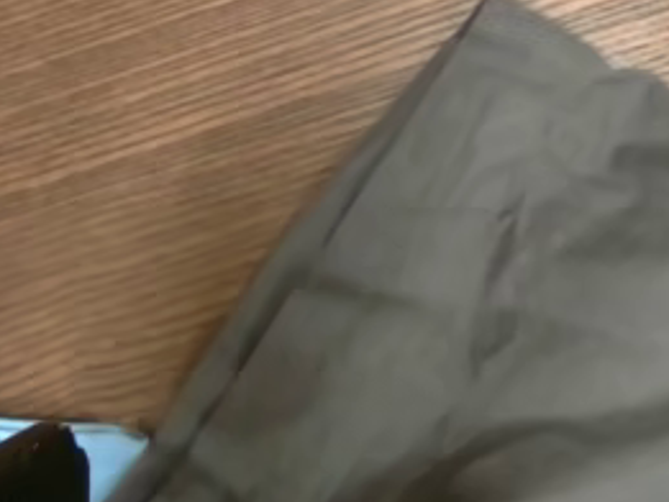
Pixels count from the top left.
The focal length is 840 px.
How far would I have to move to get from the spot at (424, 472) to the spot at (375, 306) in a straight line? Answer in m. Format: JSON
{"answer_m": 0.063}
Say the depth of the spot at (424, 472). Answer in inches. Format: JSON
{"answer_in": 12.1}
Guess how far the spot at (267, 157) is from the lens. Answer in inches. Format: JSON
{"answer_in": 12.2}
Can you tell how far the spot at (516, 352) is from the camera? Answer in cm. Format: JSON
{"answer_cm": 30.1}
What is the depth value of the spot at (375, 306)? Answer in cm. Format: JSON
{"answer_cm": 30.8}
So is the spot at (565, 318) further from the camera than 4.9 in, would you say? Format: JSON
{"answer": true}
